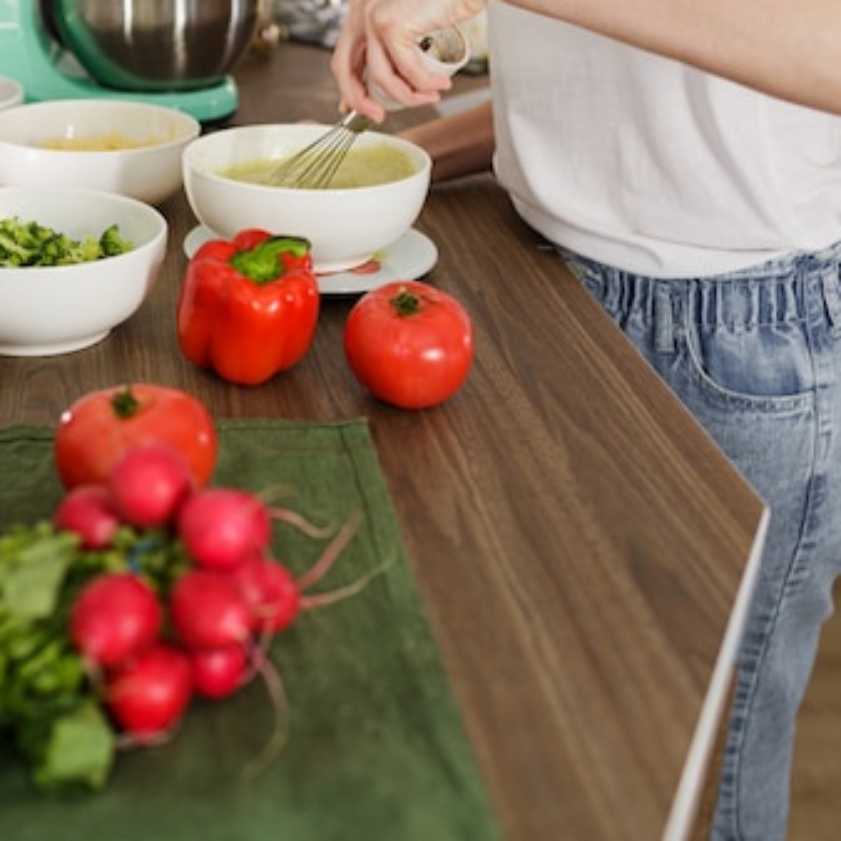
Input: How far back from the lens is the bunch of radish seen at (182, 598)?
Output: Around 3.3 ft.
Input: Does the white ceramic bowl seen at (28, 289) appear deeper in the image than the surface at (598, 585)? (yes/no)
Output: Yes.
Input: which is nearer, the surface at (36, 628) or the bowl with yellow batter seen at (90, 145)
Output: The surface at (36, 628).
